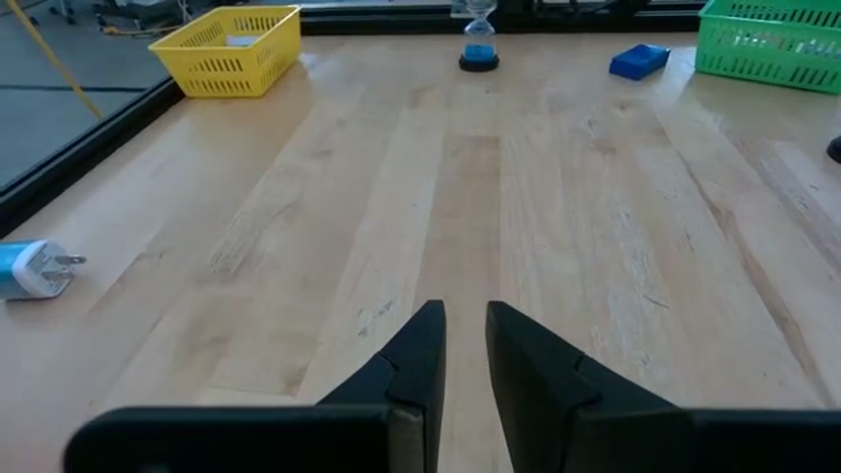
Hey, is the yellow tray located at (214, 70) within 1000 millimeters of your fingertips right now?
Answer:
yes
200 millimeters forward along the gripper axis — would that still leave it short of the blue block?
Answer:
yes
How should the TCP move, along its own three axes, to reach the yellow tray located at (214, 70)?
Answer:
224 millimeters to the left, 72 millimeters up, 365 millimeters forward
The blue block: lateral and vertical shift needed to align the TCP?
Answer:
219 millimeters to the right, 84 millimeters up
